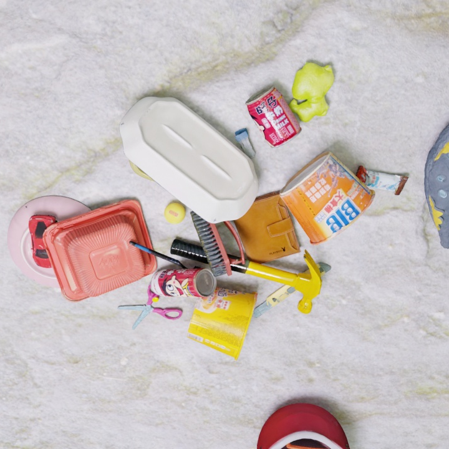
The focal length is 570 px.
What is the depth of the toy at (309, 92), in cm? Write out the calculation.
Edge pixels: (315, 62), (302, 122)
Physical size parallel to the image plane ≈ 10.8 cm
Apparent size = √((315 − 302)² + (122 − 62)²) = 61 px
Distance from the camera = focal length × physical size / apparent size = 570 × 10.8 / 61 = 100.9 cm
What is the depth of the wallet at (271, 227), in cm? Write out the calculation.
Edge pixels: (257, 197), (279, 258)
Physical size parallel to the image plane ≈ 12.6 cm
Apparent size = √((279 − 257)² + (258 − 197)²) = 65 px
Distance from the camera = focal length × physical size / apparent size = 570 × 12.6 / 65 = 110.5 cm
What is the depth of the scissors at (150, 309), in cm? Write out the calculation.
Edge pixels: (118, 307), (182, 312)
Physical size parallel to the image plane ≈ 13.2 cm
Apparent size = √((182 − 118)² + (312 − 307)²) = 64 px
Distance from the camera = focal length × physical size / apparent size = 570 × 13.2 / 64 = 117.6 cm
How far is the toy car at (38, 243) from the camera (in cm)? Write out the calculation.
Edge pixels: (45, 214), (39, 266)
Physical size parallel to the image plane ≈ 9.6 cm
Apparent size = √((45 − 39)² + (266 − 214)²) = 52 px
Distance from the camera = focal length × physical size / apparent size = 570 × 9.6 / 52 = 105.2 cm
